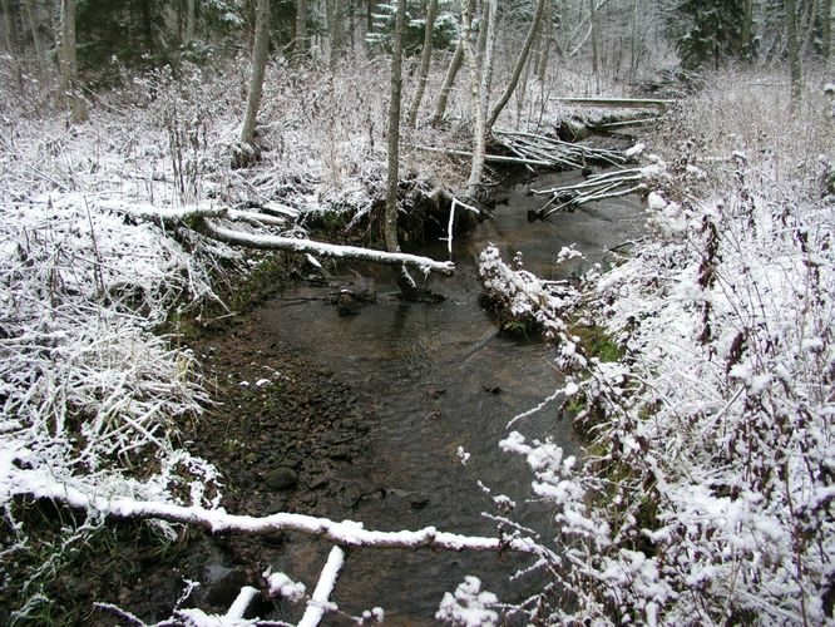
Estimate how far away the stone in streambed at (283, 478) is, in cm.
405.1
